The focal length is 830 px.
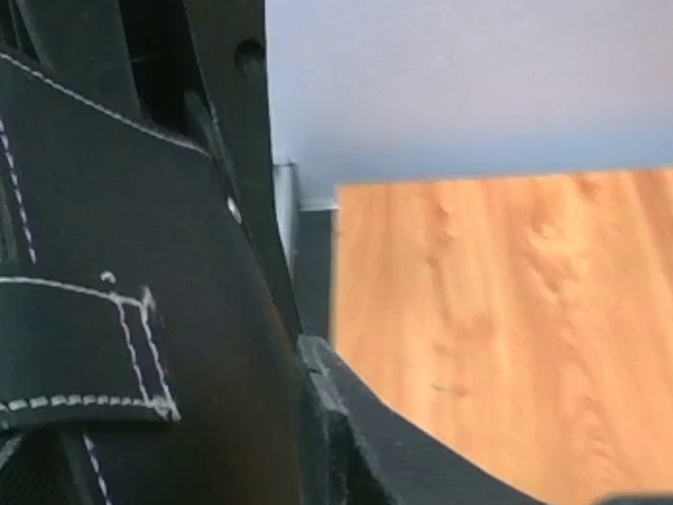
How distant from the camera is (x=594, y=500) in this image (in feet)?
1.73

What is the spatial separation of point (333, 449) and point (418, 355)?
1.700 ft

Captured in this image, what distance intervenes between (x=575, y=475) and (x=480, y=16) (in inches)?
13.35

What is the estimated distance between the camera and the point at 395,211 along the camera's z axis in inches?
27.91

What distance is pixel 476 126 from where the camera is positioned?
28.53 inches

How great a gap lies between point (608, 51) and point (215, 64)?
552mm

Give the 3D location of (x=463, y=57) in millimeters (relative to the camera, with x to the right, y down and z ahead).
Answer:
(98, -155, 677)

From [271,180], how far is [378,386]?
1.351 feet

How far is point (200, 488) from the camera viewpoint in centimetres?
11.8

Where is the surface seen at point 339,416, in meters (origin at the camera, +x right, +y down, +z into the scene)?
(0.000, 0.020, 0.102)

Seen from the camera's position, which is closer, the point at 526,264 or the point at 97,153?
the point at 97,153

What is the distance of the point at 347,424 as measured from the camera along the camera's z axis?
100 mm

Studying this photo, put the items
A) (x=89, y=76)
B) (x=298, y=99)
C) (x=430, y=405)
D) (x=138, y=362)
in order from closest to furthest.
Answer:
(x=138, y=362) → (x=89, y=76) → (x=430, y=405) → (x=298, y=99)

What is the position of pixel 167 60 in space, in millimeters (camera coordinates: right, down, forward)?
(-39, -44, 188)

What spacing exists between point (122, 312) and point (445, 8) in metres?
0.57

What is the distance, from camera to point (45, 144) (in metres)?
0.12

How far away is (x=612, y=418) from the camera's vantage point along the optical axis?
56.2cm

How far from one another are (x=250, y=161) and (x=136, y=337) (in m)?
0.08

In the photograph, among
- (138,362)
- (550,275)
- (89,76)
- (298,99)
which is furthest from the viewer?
(298,99)

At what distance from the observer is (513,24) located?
25.83 inches

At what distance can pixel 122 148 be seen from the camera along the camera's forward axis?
143 millimetres

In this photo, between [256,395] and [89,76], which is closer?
[256,395]

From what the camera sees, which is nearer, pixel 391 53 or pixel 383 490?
pixel 383 490
